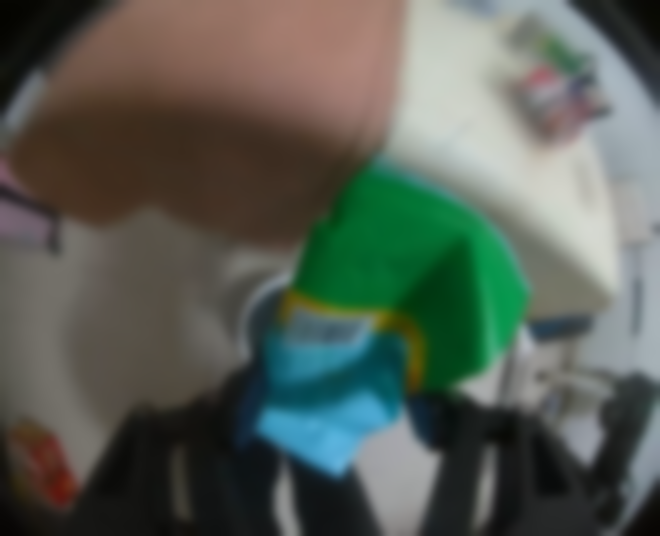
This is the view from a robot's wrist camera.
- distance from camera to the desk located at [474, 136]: 11.9 centimeters
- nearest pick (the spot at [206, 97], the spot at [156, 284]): the spot at [206, 97]
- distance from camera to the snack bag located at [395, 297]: 8.5 centimeters
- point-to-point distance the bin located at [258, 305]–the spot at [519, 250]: 49.8 centimeters
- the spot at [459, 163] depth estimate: 11.4 centimeters
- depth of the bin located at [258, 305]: 53.9 centimeters
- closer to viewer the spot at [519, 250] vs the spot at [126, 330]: the spot at [519, 250]
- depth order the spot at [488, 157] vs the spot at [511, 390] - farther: the spot at [511, 390]
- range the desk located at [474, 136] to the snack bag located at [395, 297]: 12.0 centimeters
